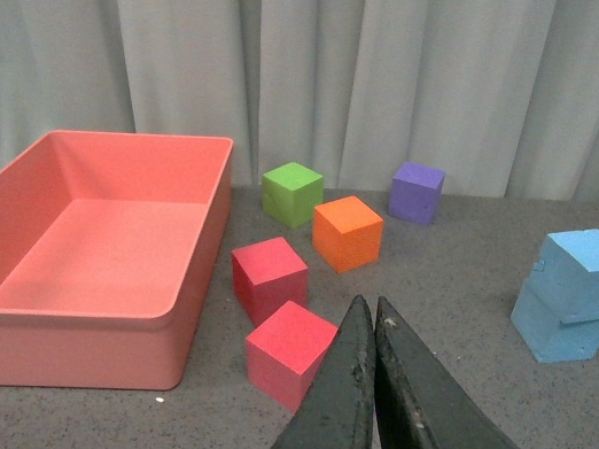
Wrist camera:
- From this vantage point, how far off is the spot at pixel (125, 13)? I need it in millimetres. Digits only.
= 604
- From this vantage point, how far off is the spot at pixel (450, 237)? I need it in millimetres. Digits only.
= 620
- From this vantage point, how far off is the spot at pixel (239, 16)? I need it in millimetres. Digits only.
= 604
- From this vantage point, how far off is the spot at pixel (482, 9)? I need it in millimetres. Digits only.
= 570
- From this vantage point, how far off is the spot at pixel (86, 217)? I need it in millimetres. Digits only.
= 633
